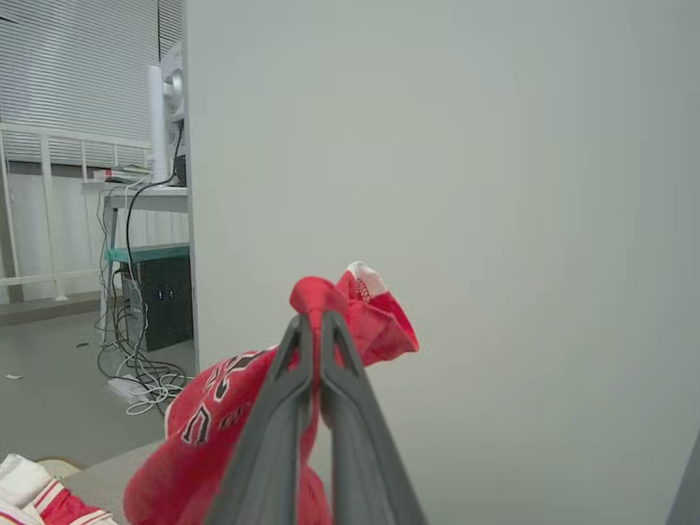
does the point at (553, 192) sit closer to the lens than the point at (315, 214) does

Yes.

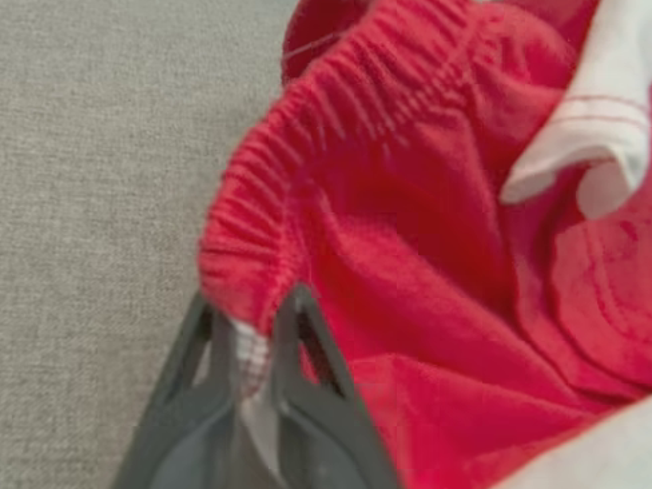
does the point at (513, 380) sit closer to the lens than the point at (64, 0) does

Yes.

